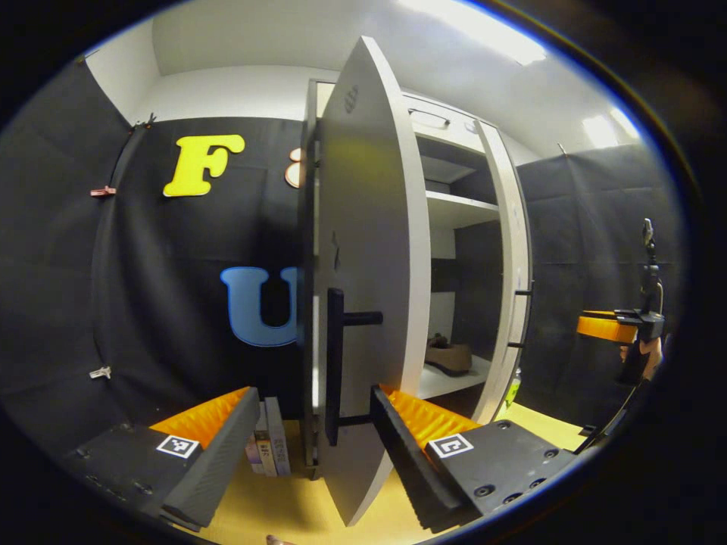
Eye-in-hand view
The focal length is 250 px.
Camera-to-point at (206, 204) range (centimetres)? Number only.
=> 71.7
Calculate the distance from the point at (323, 99) to the point at (250, 362). Answer in centimetres. Number only.
=> 100.4
Which lies at a shorter distance from the camera: the point at (167, 303) or the point at (229, 337)?
=> point at (167, 303)
How far from the camera would you say the point at (217, 130) is (centimetres)? Number only.
=> 71.6
Distance of the point at (250, 362) from the lens (centimetres)? Number only.
=> 80.9
Tell me the distance from the viewpoint to the point at (323, 99). Answer in centimetres. Number only.
=> 40.0
